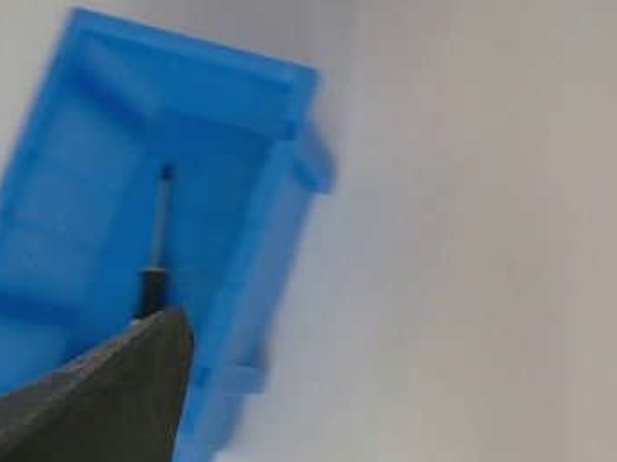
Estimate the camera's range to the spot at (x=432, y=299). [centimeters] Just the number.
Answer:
48.6
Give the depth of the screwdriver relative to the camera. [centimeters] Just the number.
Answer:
53.1
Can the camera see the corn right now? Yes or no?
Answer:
no
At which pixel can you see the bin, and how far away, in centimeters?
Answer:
(x=54, y=223), 48.5 cm
